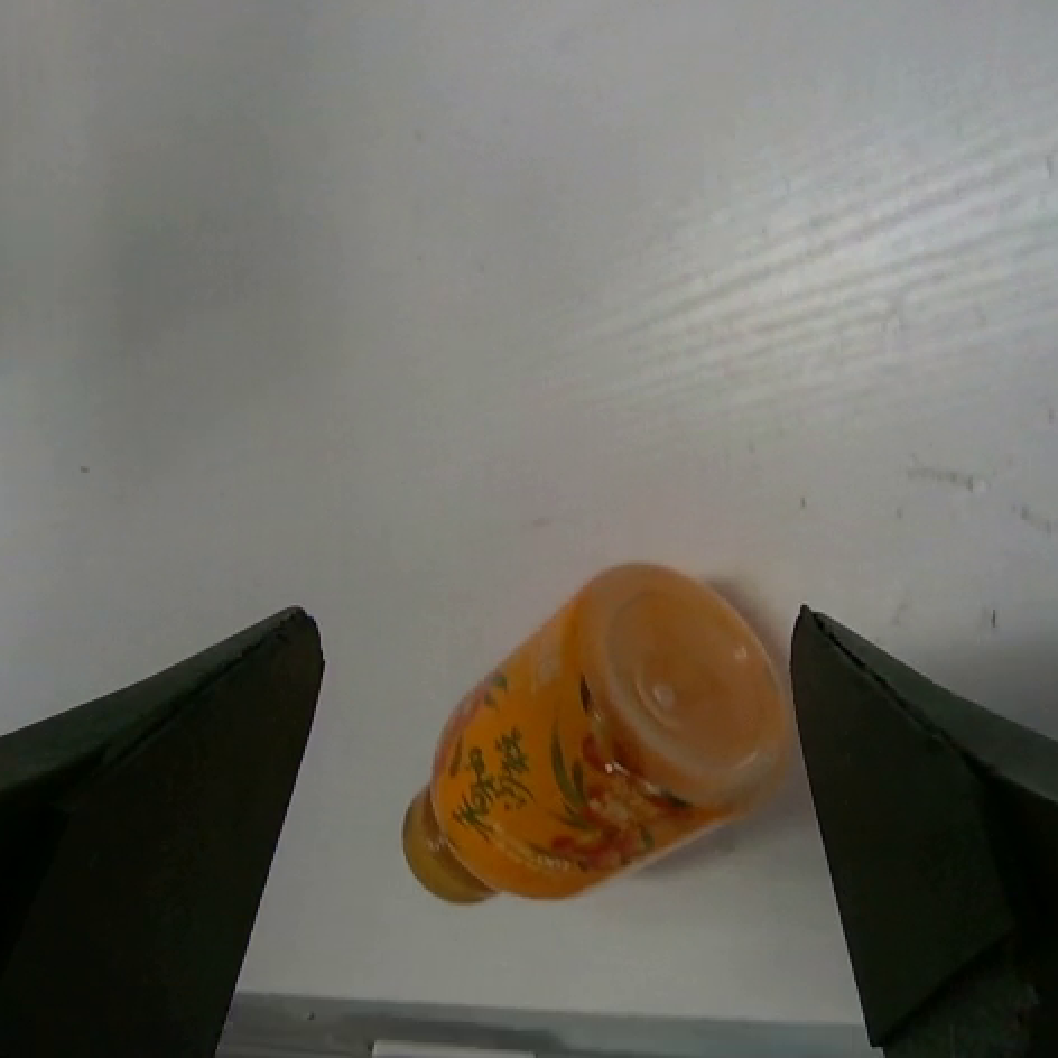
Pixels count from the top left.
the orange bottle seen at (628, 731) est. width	56 millimetres
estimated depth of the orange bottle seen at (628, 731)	181 millimetres
